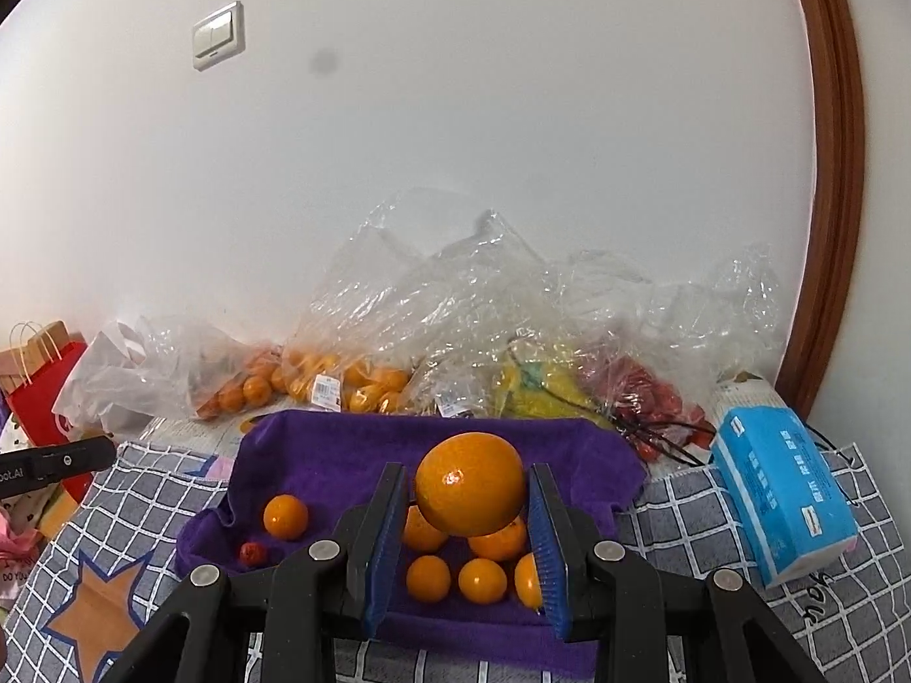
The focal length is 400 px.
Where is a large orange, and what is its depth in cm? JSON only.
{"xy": [471, 483], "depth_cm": 10.6}
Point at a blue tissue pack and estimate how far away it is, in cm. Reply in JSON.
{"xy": [783, 493], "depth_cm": 22.5}
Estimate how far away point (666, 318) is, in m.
0.426
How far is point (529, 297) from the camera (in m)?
0.369
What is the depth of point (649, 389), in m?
0.386
